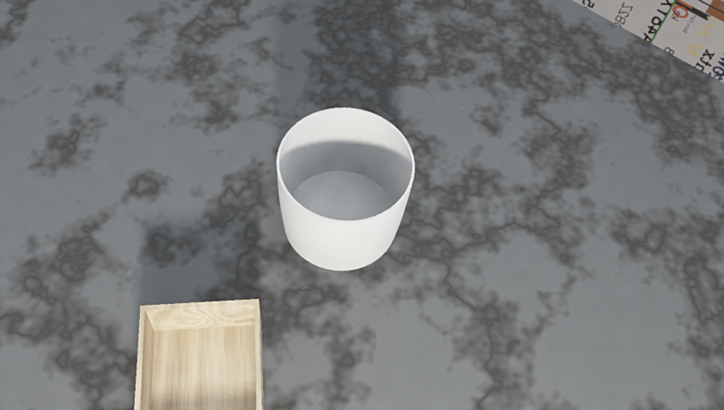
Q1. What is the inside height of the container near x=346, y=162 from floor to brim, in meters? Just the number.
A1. 0.06

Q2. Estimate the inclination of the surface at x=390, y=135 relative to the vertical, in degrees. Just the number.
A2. 0

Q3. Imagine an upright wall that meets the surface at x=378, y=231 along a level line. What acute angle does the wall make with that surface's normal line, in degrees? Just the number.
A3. 89

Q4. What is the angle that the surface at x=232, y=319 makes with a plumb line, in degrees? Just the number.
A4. 0

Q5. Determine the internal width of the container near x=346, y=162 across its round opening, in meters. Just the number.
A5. 0.07

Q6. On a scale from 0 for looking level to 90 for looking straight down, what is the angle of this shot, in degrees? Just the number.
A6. 59

